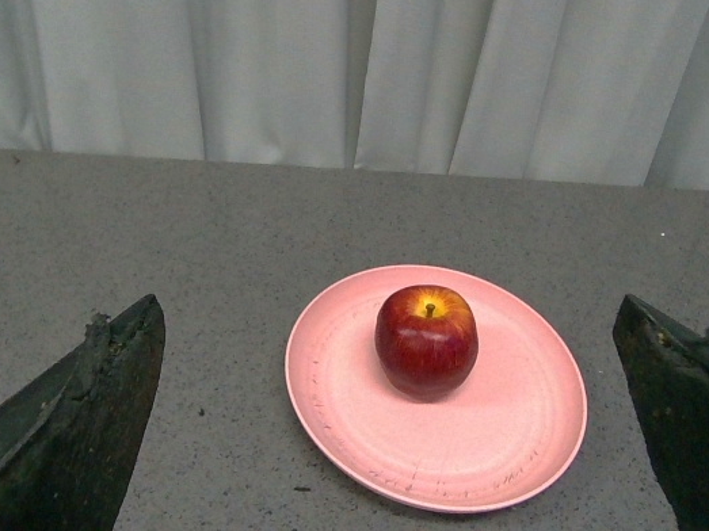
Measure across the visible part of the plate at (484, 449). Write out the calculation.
Real span ≈ 22.2 cm
Edges: (292, 331), (579, 446)
Apparent span = sqrt((579 - 292)^2 + (446 - 331)^2) = 309 px
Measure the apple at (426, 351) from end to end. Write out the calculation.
Real span ≈ 8.4 cm
Edges: (426, 285), (426, 400)
Apparent span = 400 - 285 = 115 px
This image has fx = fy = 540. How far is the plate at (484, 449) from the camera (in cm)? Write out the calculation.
Depth = focal length * real span / apparent span = 540 * 22.2 / 309 = 38.8 cm
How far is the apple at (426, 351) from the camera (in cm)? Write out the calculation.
Depth = focal length * real span / apparent span = 540 * 8.4 / 115 = 39.4 cm
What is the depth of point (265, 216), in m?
0.619
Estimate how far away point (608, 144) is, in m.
0.691
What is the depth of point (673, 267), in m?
0.585
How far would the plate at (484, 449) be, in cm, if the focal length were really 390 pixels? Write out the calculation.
Depth = focal length * real span / apparent span = 390 * 22.2 / 309 = 28.0 cm
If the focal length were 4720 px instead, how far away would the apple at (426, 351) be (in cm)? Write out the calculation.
Depth = focal length * real span / apparent span = 4720 * 8.4 / 115 = 344.8 cm
